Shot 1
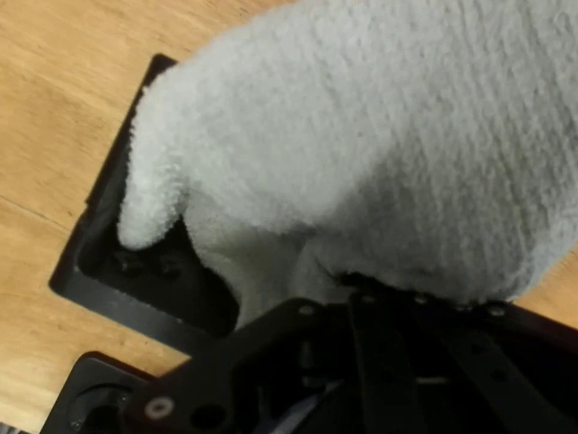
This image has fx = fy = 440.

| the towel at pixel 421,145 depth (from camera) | 11.7 cm. |
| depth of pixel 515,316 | 11.7 cm. |
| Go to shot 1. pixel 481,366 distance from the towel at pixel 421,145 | 5.6 cm. |
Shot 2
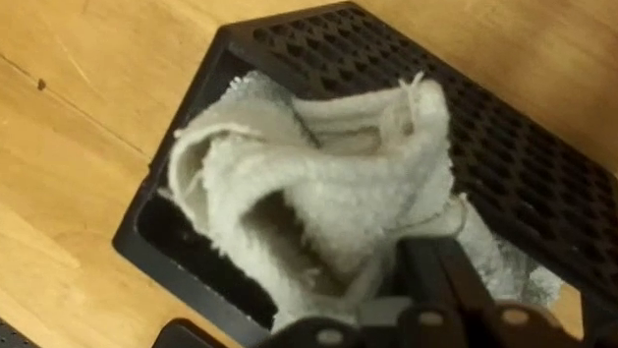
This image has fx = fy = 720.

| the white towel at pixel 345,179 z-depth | 15.3 cm. |
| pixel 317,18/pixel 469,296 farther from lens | Pixel 317,18. |
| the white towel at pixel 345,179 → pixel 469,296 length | 3.5 cm. |
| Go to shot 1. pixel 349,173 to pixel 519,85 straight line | 4.8 cm. |
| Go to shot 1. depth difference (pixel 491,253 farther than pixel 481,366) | 2.8 cm. |
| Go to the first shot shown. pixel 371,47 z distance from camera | 11.4 cm. |
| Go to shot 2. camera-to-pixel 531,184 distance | 22.9 cm. |
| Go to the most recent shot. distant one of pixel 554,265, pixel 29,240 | Pixel 29,240. |
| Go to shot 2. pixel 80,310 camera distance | 40.8 cm. |
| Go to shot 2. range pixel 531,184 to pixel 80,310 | 27.9 cm. |
